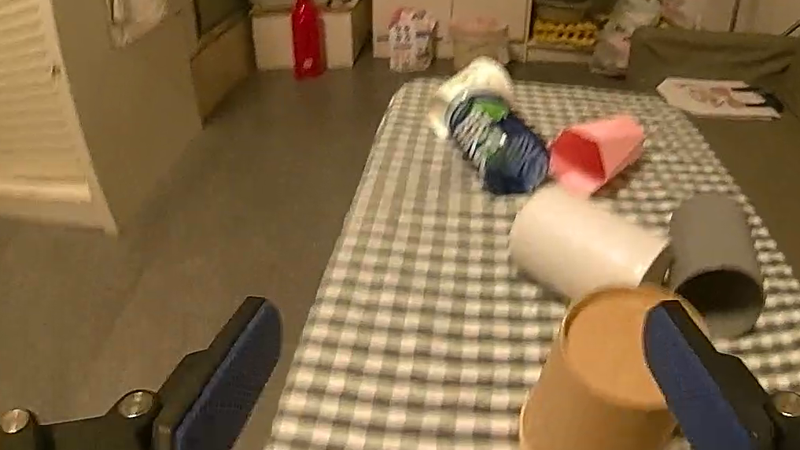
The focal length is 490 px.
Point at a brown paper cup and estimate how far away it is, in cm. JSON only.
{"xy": [594, 407], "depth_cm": 18.6}
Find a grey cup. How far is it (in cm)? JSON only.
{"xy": [716, 262], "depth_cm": 27.7}
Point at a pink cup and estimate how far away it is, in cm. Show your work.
Location: (598, 144)
Edge pixels: (575, 124), (616, 177)
Span in the image = √((616 − 575)² + (177 − 124)²) = 67 px
Physical span ≈ 6.2 cm
Depth = focal length × physical span / span in the image = 490 × 6.2 / 67 = 45.3 cm
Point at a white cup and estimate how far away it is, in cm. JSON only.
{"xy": [586, 250], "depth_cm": 29.9}
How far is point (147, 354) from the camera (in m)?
0.80
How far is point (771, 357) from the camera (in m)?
0.28
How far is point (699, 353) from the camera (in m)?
0.08
